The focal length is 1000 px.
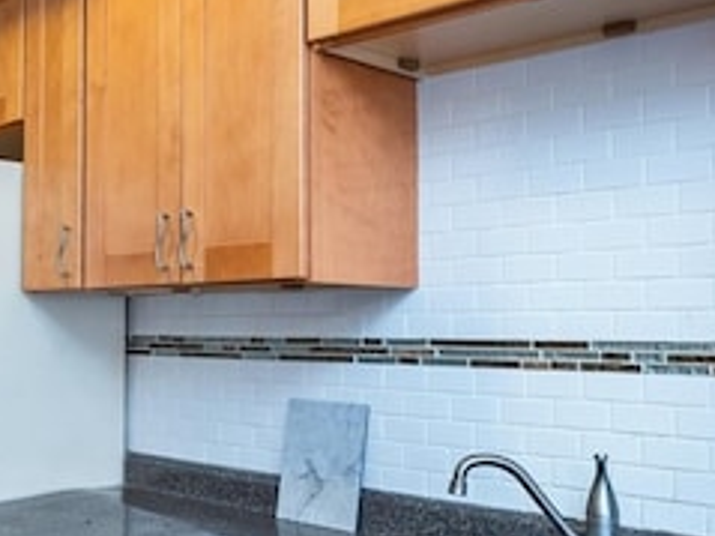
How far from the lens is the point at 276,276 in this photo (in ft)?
5.69

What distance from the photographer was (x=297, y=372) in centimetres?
212

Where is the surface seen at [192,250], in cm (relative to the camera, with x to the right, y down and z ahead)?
(-31, -3, 186)

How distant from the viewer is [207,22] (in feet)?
6.11

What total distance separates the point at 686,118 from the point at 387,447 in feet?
2.55

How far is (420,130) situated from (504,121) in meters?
0.18

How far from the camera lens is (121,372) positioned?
2.43 metres

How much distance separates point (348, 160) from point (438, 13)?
13.0 inches

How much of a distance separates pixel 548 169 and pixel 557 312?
245 mm

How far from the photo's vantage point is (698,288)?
1.63 m

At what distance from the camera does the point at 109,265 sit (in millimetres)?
2000

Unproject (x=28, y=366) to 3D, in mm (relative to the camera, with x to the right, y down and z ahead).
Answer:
(-743, 221, 2172)

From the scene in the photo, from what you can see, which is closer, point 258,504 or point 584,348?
point 584,348

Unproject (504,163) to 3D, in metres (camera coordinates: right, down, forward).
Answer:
(0.25, -0.18, 1.85)

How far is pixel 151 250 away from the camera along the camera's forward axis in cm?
193

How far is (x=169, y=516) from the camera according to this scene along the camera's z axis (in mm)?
2049

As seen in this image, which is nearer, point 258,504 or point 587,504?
point 587,504

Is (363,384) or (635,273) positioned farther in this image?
(363,384)

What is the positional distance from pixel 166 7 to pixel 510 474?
3.51ft

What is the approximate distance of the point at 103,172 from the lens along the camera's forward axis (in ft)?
6.66

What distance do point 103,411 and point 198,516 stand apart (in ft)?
1.44
